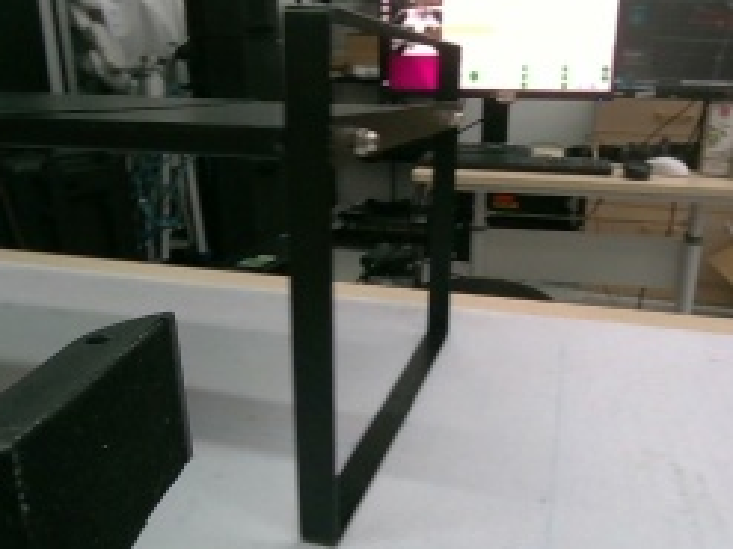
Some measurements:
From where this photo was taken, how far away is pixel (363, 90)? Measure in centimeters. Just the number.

338.5

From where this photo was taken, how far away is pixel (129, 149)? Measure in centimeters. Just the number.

21.8

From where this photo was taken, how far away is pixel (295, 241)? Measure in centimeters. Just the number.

20.1

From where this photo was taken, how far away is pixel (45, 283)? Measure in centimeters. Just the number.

53.5

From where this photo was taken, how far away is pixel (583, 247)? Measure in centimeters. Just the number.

172.8

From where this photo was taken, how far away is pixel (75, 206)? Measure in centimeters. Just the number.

201.9

